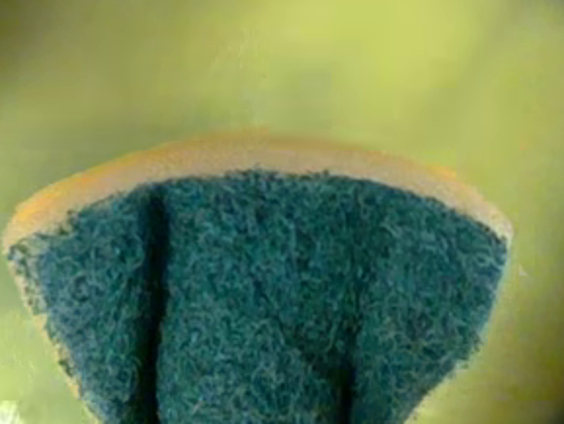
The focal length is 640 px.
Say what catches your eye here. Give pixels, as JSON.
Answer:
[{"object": "yellow backing", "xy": [250, 155]}]

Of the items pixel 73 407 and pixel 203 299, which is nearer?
pixel 203 299

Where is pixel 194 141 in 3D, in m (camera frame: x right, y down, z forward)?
(-0.019, -0.015, 0.139)

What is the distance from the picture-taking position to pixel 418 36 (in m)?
0.145

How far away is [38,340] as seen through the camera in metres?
0.137

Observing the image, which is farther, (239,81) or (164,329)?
(239,81)

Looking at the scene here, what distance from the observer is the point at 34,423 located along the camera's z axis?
13.8 centimetres

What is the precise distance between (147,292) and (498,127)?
0.325 ft

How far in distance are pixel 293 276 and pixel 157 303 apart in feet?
0.062

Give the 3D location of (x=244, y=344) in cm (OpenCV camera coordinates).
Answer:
(-0.5, 1.7, 8.0)

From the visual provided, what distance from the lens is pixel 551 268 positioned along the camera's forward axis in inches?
6.05

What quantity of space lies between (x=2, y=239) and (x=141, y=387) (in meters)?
0.069

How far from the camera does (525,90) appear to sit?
150 millimetres

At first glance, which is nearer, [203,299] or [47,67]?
[203,299]

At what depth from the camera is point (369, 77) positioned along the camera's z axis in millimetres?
145

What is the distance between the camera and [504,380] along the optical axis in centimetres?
15.4

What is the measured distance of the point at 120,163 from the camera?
0.438 feet

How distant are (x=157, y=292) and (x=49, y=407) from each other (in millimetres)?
73
